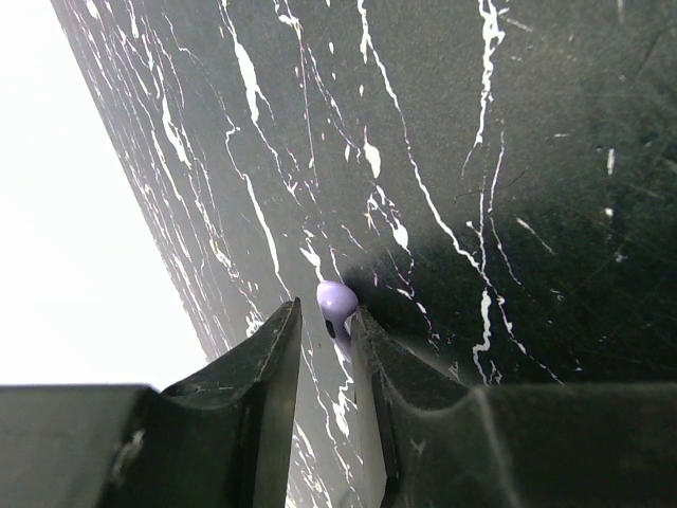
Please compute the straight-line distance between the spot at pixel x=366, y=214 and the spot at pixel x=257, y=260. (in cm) ~10.9 cm
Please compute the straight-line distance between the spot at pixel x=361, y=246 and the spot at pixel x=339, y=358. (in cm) ~6.9 cm
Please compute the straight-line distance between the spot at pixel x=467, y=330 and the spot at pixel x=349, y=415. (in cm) ~11.0 cm
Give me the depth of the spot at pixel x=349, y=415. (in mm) ~199 mm
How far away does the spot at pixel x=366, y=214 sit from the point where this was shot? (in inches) ~4.9 in
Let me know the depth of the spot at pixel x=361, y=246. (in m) ~0.133 m
